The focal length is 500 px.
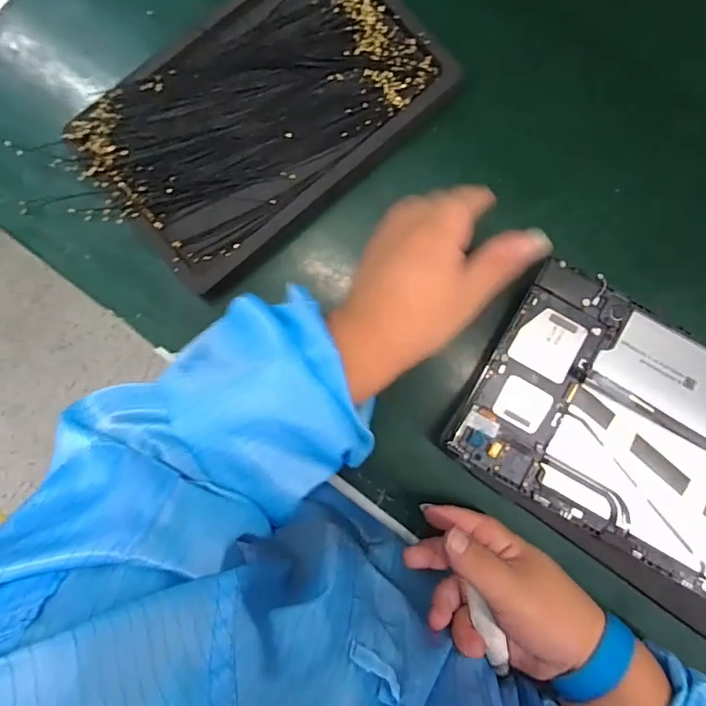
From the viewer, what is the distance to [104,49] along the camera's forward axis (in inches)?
15.18

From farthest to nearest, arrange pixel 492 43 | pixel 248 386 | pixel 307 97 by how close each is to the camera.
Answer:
pixel 492 43 → pixel 307 97 → pixel 248 386

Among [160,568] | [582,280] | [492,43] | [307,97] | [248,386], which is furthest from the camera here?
[492,43]

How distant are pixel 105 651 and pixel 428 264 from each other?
21.1cm

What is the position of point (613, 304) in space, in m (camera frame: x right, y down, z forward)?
(0.178, -0.034, 0.321)

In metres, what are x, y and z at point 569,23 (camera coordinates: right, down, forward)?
(0.174, -0.265, 0.371)

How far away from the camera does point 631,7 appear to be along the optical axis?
0.348 meters

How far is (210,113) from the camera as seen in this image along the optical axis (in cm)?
36.6

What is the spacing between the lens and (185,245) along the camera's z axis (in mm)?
367

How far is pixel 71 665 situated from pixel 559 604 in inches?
9.64

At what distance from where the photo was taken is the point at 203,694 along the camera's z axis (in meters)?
0.181

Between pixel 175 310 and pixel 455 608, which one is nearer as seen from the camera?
pixel 455 608

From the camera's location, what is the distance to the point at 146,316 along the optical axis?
381 mm

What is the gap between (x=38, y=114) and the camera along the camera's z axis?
0.384m

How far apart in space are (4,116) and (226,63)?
0.169 meters

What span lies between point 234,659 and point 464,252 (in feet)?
0.715

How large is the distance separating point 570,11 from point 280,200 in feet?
0.909

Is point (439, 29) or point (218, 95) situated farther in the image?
point (439, 29)

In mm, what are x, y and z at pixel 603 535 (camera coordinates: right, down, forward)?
(166, 119, 319)

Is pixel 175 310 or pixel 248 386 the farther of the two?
pixel 175 310

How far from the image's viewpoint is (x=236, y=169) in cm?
36.7

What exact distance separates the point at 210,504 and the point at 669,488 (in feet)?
0.936

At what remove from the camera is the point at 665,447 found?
31.5 centimetres
